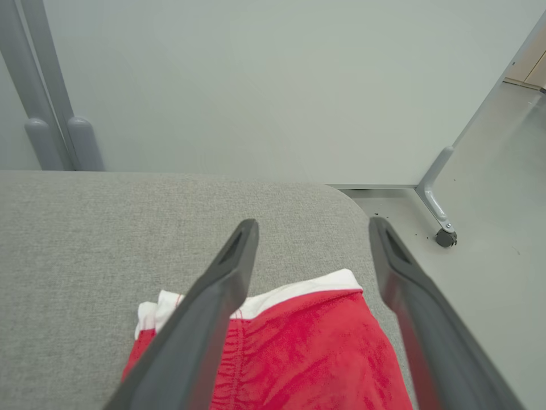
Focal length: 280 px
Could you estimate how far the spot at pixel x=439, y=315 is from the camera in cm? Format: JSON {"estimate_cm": 6.4}
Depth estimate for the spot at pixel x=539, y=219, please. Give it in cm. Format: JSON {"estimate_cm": 97.7}
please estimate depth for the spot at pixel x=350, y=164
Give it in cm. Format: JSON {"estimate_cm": 73.3}
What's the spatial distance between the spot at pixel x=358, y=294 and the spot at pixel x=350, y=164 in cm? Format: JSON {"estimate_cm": 58.5}
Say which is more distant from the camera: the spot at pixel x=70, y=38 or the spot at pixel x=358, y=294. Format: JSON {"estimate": "spot at pixel x=70, y=38"}
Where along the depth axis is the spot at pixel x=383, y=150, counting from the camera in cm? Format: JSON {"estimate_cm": 71.7}
